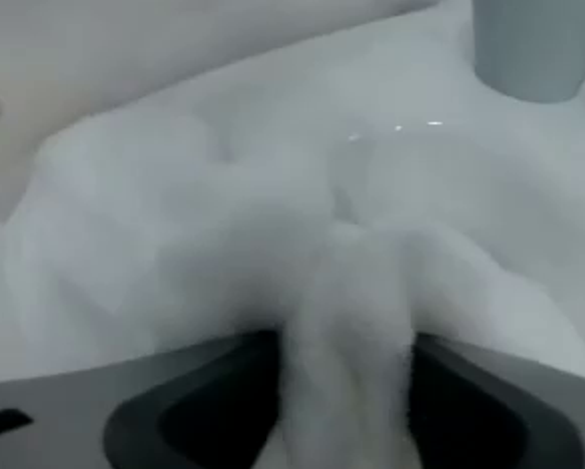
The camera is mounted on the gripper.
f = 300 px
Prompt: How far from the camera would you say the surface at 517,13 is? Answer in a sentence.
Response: Relative to the camera, the surface at 517,13 sits at a depth of 7.4 cm.

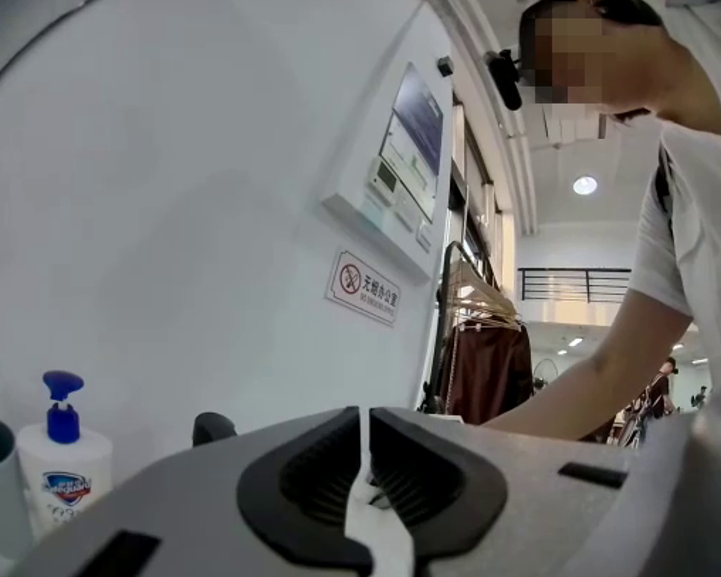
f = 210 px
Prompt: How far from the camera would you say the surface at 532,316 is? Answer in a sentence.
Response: Relative to the camera, the surface at 532,316 sits at a depth of 418.5 cm.

